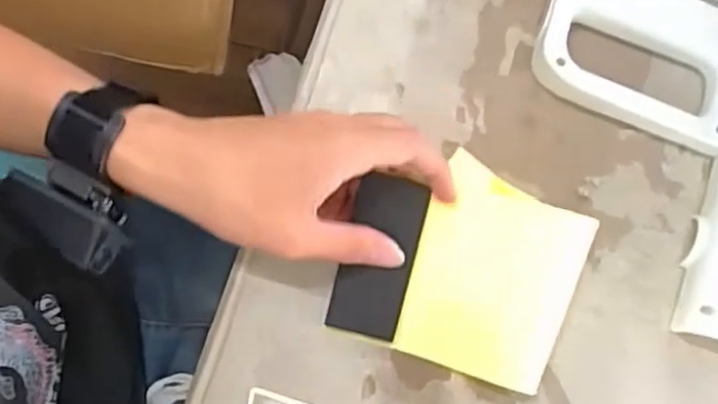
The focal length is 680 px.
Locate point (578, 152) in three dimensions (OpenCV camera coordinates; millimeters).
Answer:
(132, -29, 419)

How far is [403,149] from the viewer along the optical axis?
347 millimetres

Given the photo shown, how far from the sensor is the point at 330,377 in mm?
386

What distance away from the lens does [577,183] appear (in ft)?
1.36

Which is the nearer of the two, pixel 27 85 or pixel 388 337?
pixel 27 85

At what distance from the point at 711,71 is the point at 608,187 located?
9.1 centimetres

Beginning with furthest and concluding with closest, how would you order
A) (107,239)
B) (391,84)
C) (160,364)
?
(160,364) → (391,84) → (107,239)

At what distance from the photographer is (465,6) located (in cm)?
43.8

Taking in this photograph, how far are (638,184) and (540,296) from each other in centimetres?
10.1

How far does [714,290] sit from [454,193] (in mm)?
152

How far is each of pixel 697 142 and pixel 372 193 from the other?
194 mm

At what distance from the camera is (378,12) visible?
424 mm

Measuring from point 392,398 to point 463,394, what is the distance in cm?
4.1

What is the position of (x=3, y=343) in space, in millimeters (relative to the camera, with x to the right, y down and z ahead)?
(-205, 82, 379)

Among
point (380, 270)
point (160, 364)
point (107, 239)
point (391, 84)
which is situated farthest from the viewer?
point (160, 364)

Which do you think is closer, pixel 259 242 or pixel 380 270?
pixel 259 242

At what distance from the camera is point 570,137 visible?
1.384ft

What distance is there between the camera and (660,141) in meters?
0.42

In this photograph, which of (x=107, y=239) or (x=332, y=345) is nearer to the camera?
(x=107, y=239)

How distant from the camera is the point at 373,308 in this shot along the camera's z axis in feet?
1.25

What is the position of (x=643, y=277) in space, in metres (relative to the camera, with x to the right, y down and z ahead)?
(0.164, 0.044, 0.404)

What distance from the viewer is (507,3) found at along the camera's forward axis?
44.0 cm
